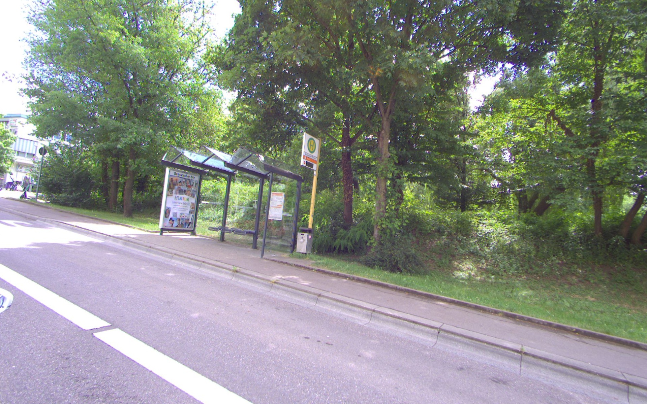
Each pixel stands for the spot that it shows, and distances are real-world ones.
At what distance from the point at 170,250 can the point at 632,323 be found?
9754 millimetres

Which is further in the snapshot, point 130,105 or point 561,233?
point 130,105

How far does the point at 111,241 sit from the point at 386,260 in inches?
300

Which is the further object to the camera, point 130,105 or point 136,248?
point 130,105

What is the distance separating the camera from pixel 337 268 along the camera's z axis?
819cm

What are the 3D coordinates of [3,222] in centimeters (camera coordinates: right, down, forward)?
(-997, 34, 1032)

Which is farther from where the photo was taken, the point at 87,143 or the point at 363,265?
the point at 87,143

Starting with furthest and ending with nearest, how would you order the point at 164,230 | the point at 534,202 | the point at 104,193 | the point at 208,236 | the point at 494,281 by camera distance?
the point at 534,202 > the point at 104,193 > the point at 208,236 > the point at 164,230 > the point at 494,281

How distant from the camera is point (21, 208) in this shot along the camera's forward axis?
1429cm

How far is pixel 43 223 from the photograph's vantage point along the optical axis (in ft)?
36.8

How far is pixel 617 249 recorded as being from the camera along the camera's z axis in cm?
1046

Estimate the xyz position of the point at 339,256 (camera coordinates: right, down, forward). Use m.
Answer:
(0.51, 1.57, 11.98)

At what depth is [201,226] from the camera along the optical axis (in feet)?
54.0

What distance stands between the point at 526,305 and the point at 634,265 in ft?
19.8

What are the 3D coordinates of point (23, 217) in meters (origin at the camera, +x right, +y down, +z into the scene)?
(-10.99, 0.24, 12.14)

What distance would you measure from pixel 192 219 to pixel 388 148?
292 inches

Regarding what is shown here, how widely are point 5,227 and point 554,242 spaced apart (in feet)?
56.6

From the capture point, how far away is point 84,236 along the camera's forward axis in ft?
31.5

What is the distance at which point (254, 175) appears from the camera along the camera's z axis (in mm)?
10709

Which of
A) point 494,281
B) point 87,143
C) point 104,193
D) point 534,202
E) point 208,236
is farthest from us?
point 534,202

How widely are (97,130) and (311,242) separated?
1052 cm

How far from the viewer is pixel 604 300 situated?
8.33 metres

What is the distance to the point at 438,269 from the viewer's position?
1077cm
